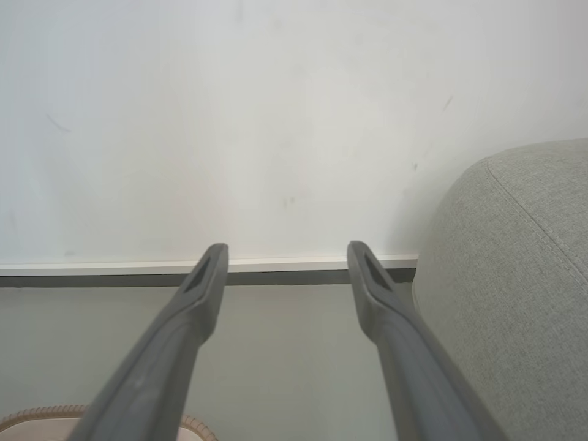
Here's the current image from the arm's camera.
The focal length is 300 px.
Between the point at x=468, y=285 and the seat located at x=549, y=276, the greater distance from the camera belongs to the point at x=468, y=285.
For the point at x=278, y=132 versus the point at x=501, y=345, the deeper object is the point at x=278, y=132.
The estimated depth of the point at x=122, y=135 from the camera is 45.9 centimetres.
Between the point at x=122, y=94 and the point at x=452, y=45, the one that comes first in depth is the point at x=452, y=45.
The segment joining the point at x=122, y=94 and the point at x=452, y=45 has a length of 42.8 centimetres.
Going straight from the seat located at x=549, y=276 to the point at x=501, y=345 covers 5.9 centimetres.
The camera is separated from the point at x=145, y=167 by 48.6 centimetres.
